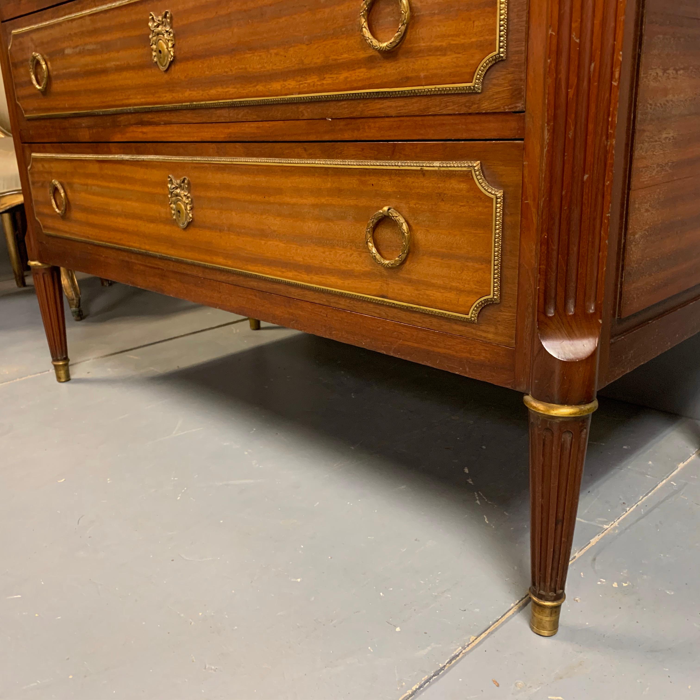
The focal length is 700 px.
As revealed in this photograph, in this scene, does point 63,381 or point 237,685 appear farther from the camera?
point 63,381

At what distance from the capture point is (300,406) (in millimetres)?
1542

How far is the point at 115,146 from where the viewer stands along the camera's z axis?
1.30m

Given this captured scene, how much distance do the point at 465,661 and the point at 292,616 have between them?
22cm

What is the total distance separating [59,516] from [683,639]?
3.06 feet

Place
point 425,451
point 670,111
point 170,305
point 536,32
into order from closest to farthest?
point 536,32, point 670,111, point 425,451, point 170,305

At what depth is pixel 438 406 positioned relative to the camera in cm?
151

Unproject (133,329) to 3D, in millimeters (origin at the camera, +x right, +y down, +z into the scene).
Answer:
(-684, -65, 2211)

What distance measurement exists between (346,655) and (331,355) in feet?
3.60

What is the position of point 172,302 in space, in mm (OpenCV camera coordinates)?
(-635, -170, 2514)

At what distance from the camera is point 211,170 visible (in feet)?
3.65

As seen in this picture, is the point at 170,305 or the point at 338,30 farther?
the point at 170,305

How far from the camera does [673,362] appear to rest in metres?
1.41

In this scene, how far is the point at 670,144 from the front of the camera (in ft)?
2.67

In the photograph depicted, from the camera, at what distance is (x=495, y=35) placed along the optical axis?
709mm

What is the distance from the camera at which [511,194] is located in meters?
0.74

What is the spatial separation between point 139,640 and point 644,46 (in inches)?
34.8

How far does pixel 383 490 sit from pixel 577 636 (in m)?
0.42

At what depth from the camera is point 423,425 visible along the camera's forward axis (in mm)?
1420

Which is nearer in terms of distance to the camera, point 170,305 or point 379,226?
point 379,226

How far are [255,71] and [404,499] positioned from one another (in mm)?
697

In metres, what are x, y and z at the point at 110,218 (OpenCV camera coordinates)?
(-0.47, -0.26, 1.38)

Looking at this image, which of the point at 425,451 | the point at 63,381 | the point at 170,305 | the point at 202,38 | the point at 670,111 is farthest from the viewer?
the point at 170,305
